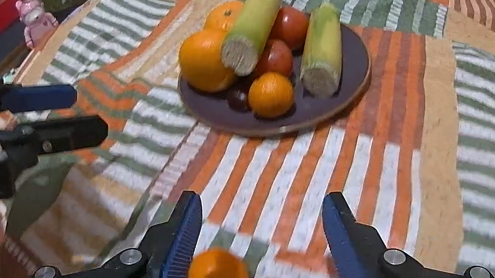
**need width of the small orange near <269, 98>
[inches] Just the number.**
1.4

